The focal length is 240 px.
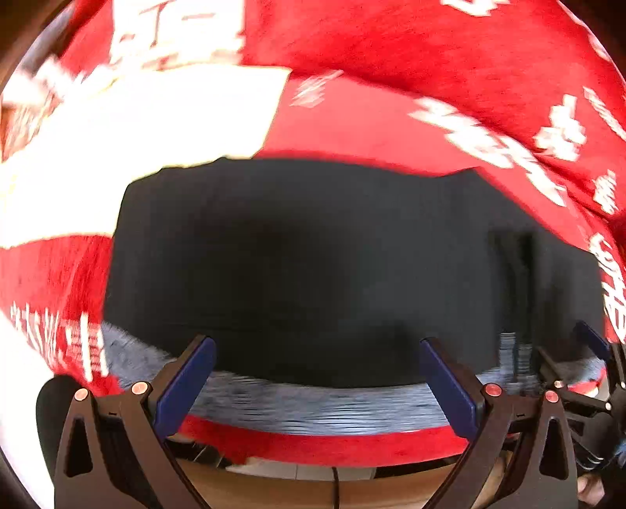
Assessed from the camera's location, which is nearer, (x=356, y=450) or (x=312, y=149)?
(x=356, y=450)

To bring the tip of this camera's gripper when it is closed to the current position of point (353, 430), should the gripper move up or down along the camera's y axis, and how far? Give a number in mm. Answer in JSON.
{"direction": "down", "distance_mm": 63}

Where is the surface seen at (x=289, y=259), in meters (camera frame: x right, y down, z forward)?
(-0.015, -0.004, 0.147)

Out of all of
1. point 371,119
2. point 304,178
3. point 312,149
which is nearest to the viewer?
point 304,178

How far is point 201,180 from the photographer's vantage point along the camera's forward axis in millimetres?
166

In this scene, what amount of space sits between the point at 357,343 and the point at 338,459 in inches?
3.05

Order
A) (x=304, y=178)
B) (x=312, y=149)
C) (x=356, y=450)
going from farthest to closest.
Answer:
1. (x=312, y=149)
2. (x=304, y=178)
3. (x=356, y=450)

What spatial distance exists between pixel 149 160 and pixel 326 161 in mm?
180

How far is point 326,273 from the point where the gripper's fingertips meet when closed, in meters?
0.035

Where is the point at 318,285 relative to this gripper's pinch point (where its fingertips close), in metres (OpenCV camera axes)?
(0.003, -0.024, 0.012)

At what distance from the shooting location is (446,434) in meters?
0.121

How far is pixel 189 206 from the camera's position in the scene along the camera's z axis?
158mm

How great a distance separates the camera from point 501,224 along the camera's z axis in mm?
172

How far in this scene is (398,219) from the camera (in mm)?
161

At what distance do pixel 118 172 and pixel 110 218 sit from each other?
0.060 m

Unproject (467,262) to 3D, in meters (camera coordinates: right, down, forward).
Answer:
(0.115, -0.003, 0.156)

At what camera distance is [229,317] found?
0.133 meters

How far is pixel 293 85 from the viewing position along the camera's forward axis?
29.0cm

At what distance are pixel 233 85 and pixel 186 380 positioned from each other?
36.4 cm

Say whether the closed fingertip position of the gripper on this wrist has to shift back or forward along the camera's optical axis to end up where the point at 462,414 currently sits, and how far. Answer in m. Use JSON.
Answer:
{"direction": "back", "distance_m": 0.070}

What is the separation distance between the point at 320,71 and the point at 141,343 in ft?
1.518

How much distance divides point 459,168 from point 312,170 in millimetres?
177

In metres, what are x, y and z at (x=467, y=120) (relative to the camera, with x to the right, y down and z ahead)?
(0.280, -0.270, 0.315)

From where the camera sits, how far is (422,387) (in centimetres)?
12.7

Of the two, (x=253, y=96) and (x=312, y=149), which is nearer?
(x=312, y=149)

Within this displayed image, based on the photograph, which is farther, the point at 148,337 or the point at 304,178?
the point at 304,178

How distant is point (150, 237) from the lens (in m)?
0.149
